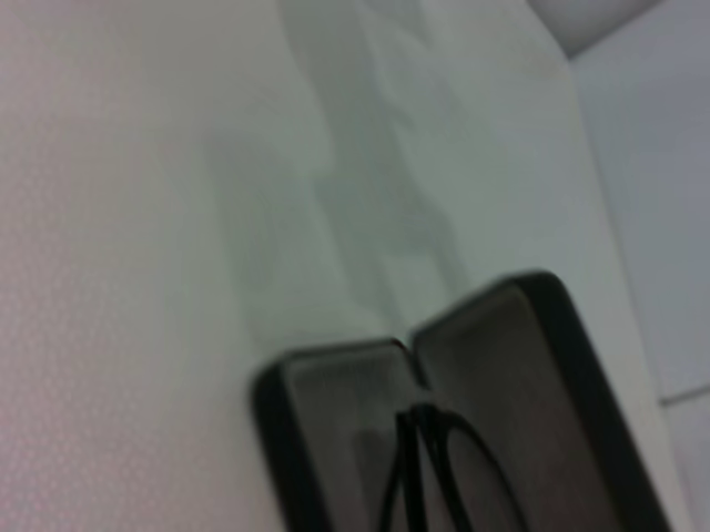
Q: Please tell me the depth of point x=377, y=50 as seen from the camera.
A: 324 mm
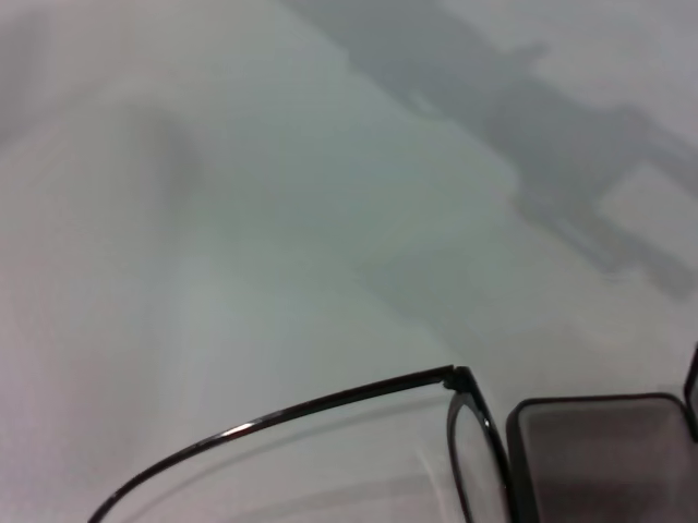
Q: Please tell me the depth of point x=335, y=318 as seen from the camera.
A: 274 mm
